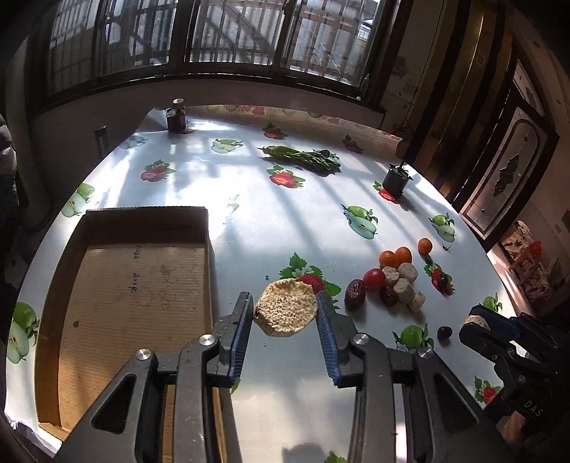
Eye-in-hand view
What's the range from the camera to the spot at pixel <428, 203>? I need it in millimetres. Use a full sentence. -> From the lens, the spot at pixel <428, 203> is about 512 millimetres away.
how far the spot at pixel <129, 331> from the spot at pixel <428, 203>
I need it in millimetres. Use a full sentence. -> Measured in 3D, the distance from the spot at pixel <129, 331> to the spot at pixel <428, 203> is 692 millimetres.
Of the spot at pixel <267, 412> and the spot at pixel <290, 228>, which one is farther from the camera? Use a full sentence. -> Of the spot at pixel <290, 228> and the spot at pixel <267, 412>, the camera is farther from the spot at pixel <290, 228>.
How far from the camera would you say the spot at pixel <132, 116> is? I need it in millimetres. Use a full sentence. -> The z-distance from the camera to the spot at pixel <132, 116> is 949 millimetres.
